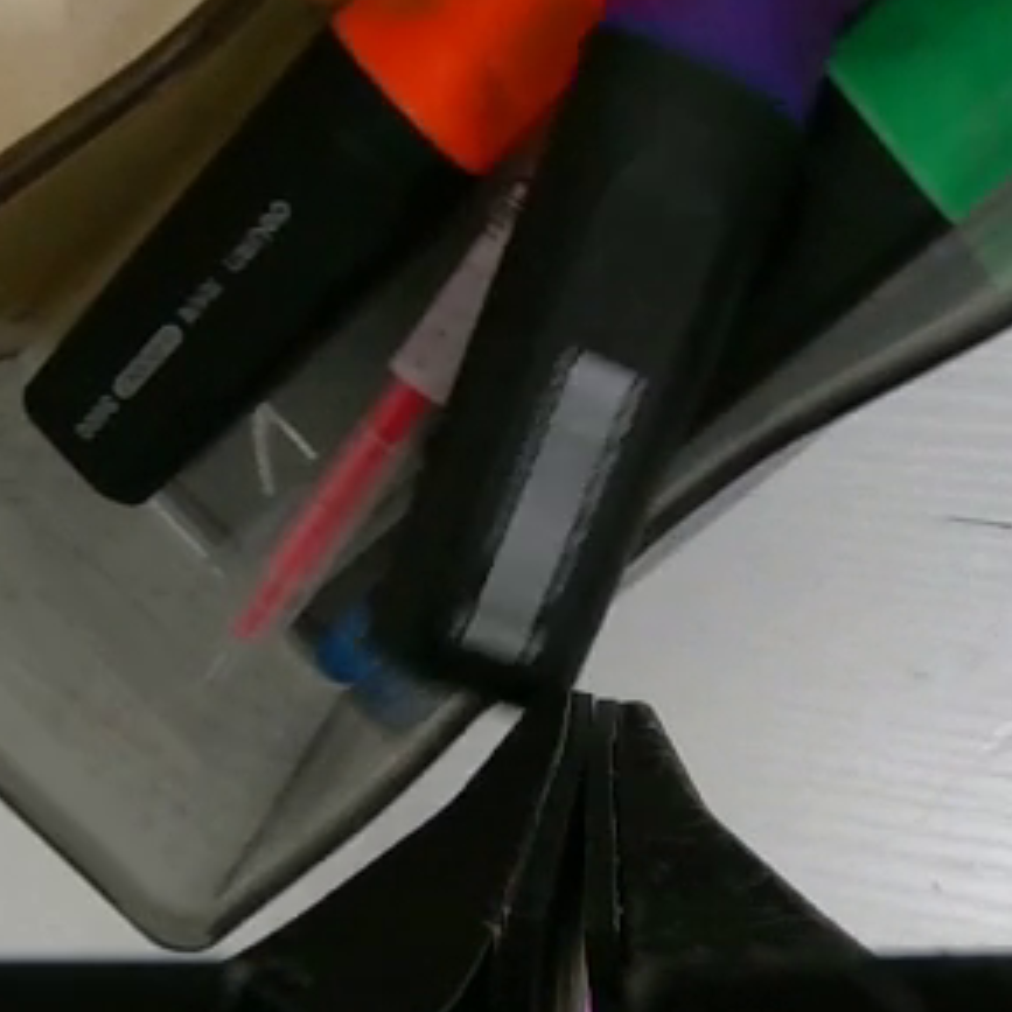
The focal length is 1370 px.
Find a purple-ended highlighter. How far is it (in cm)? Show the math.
Position in the image: (670, 166)
Endpoints: (527, 197), (742, 282)
Span in pixels = sqrt((742 - 527)^2 + (282 - 197)^2) = 231 px
Real span: about 2.6 cm
Distance from the camera = focal length * real span / span in pixels = 1370 * 2.6 / 231 = 15.4 cm
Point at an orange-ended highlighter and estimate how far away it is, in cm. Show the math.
Position in the image: (449, 54)
Endpoints: (254, 112), (405, 253)
Span in pixels = sqrt((405 - 254)^2 + (253 - 112)^2) = 207 px
Real span: about 2.6 cm
Distance from the camera = focal length * real span / span in pixels = 1370 * 2.6 / 207 = 17.2 cm
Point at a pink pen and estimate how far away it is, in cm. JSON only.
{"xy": [372, 467], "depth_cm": 18.7}
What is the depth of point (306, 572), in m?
0.195
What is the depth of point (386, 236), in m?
0.182
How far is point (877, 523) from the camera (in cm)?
19.9
